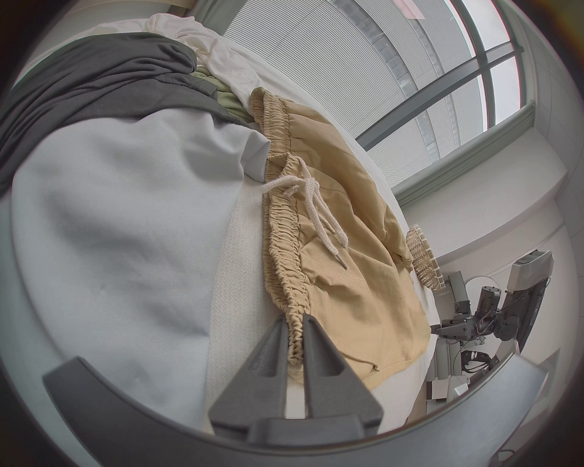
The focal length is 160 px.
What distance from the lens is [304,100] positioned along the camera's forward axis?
49.0cm

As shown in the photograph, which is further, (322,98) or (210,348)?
(322,98)

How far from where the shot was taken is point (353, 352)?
4.30 inches

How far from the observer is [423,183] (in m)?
1.410

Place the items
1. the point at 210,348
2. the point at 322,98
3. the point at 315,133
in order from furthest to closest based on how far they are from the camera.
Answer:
the point at 322,98 → the point at 315,133 → the point at 210,348

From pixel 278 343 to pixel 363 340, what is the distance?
0.107 meters

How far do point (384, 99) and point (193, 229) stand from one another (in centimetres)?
158.4

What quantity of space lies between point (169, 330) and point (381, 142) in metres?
1.645

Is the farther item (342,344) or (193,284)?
(342,344)

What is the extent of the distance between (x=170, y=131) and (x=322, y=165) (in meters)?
0.153

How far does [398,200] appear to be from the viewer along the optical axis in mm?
1643

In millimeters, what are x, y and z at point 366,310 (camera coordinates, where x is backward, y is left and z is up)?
(-142, -77, -79)

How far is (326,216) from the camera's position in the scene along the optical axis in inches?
5.85

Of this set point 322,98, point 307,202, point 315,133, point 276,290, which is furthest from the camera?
point 322,98

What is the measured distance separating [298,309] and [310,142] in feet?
0.541

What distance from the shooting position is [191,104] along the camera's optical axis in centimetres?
7.9

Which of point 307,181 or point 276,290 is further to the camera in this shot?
point 307,181

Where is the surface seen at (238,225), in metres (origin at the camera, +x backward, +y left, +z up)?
(-0.112, 0.039, 0.006)

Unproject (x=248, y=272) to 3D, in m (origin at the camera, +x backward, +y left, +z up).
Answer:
(-0.103, 0.029, -0.026)

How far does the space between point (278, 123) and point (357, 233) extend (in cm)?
16.5

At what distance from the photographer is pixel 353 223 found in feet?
0.627

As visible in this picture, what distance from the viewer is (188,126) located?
0.261 ft

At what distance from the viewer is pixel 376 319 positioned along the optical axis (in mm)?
147
